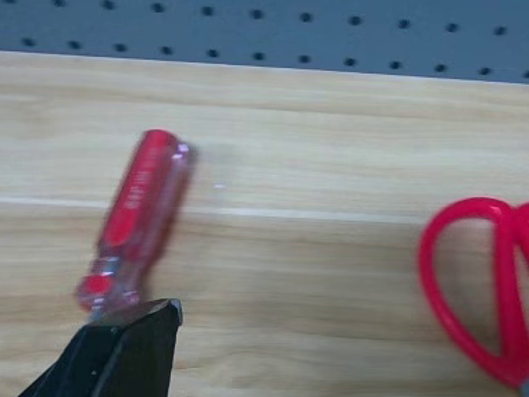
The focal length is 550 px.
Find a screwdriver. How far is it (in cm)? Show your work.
Position in the image: (156, 181)
Endpoints: (107, 217), (163, 240)
Size in pixels = √((163 - 107)² + (240 - 217)²) = 61 px
Actual size ≈ 2.4 cm
Depth = focal length × actual size / size in pixels = 550 × 2.4 / 61 = 21.6 cm
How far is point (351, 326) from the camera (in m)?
0.22
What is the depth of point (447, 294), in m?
0.23
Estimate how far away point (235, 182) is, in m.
0.25
